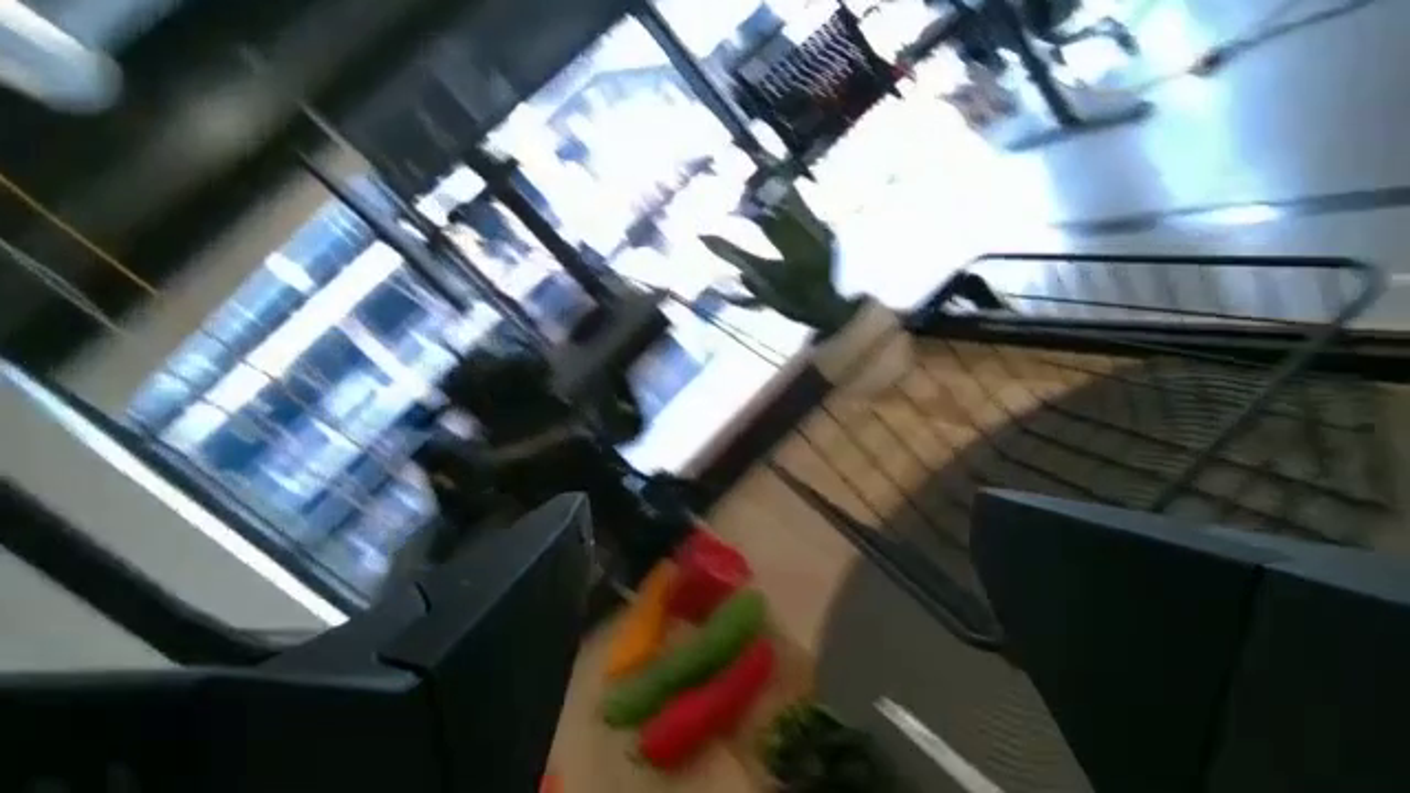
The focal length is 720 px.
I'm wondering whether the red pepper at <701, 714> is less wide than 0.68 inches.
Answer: no
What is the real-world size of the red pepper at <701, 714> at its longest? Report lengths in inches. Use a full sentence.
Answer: The length of the red pepper at <701, 714> is about 4.6 inches.
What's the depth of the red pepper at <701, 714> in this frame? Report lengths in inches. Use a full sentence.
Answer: Along the camera's viewing axis, the red pepper at <701, 714> is 20.3 inches out.
